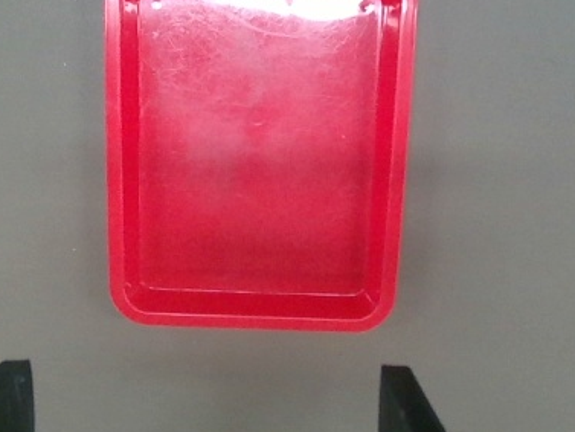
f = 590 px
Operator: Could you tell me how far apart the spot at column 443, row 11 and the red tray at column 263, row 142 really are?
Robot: 19.9 centimetres
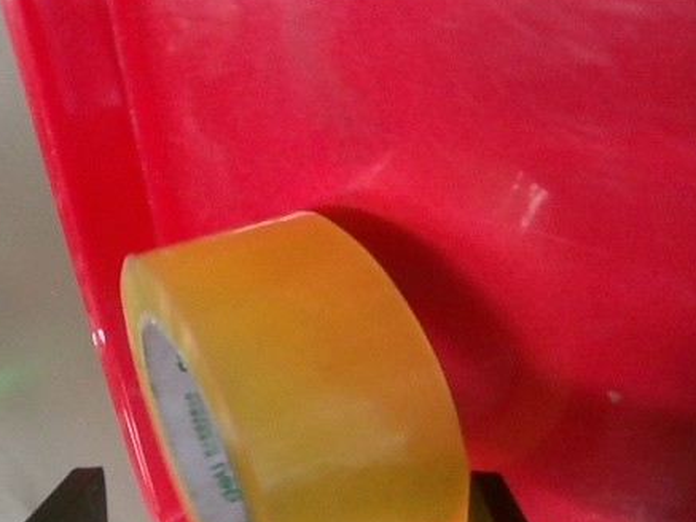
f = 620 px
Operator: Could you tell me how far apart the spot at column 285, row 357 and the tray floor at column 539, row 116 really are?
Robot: 7.5 centimetres
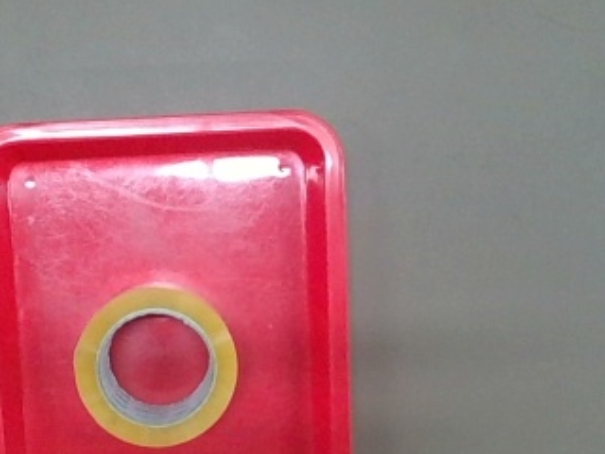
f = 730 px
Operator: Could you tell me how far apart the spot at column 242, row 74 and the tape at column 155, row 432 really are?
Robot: 26.4 centimetres
